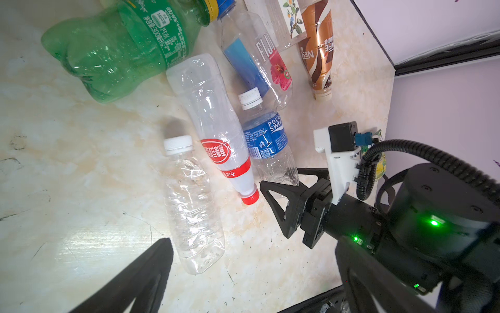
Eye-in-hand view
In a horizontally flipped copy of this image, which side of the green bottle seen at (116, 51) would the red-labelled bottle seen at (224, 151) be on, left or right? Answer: left
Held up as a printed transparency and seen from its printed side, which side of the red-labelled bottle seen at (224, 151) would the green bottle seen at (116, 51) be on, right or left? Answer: left
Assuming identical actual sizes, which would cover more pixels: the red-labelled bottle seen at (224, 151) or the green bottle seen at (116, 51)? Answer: the green bottle
